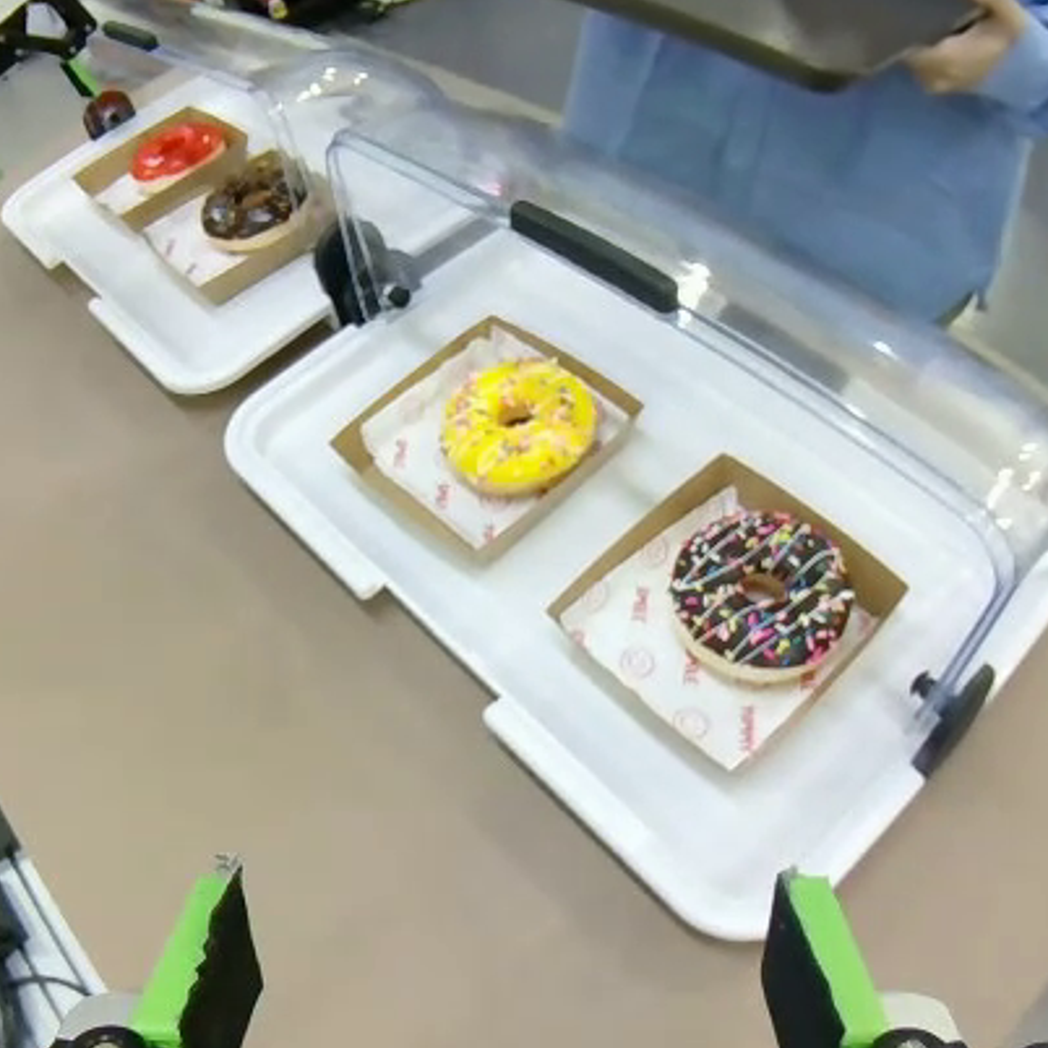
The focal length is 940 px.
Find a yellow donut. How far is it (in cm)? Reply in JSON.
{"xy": [522, 418], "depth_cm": 55.3}
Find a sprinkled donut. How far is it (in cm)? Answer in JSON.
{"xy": [759, 590], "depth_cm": 45.7}
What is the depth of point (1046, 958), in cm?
38.0
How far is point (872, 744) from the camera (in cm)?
44.0
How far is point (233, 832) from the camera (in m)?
0.485
